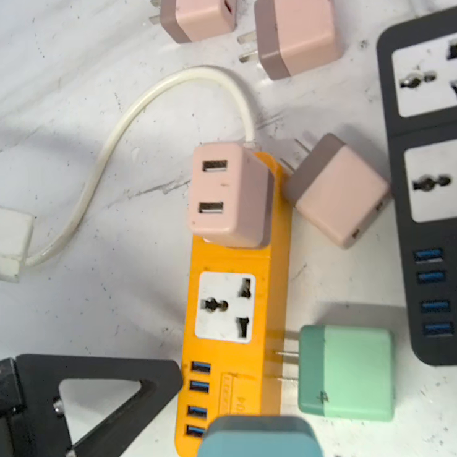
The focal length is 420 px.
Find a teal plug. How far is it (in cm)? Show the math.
Position in the image: (346, 357)
Edge pixels: (299, 371), (393, 374)
Span in pixels = √((393 - 299)² + (374 - 371)²) = 94 px
Actual span ≈ 4.4 cm
Distance = focal length · actual span / span in pixels = 420 · 4.4 / 94 = 19.7 cm
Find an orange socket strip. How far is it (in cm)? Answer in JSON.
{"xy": [231, 373], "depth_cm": 22.0}
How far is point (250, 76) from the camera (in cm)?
27.8
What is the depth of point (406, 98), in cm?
20.6
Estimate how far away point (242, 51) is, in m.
0.283
